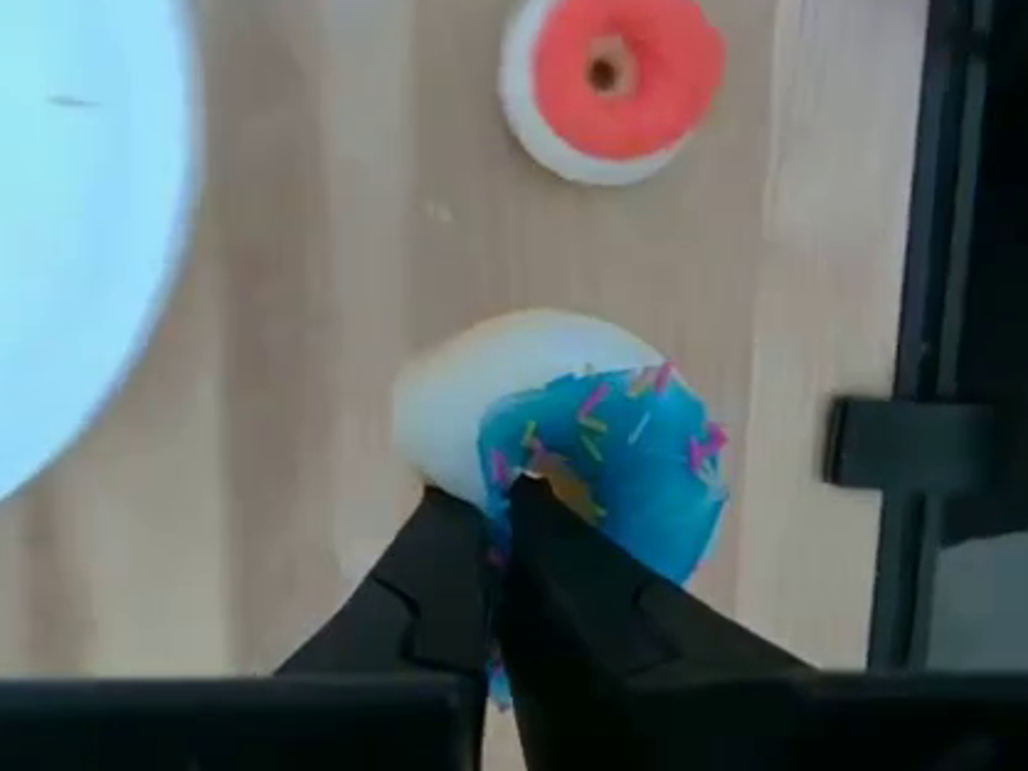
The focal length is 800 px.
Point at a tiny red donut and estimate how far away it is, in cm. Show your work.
Position in the image: (627, 55)
Opposite edges: (533, 65), (723, 65)
Apparent size = 723 − 533 = 190 px
Physical size ≈ 5.3 cm
Depth = focal length × physical size / apparent size = 800 × 5.3 / 190 = 22.3 cm
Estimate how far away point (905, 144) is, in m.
0.24
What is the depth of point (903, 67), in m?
0.23
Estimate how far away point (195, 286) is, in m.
0.21
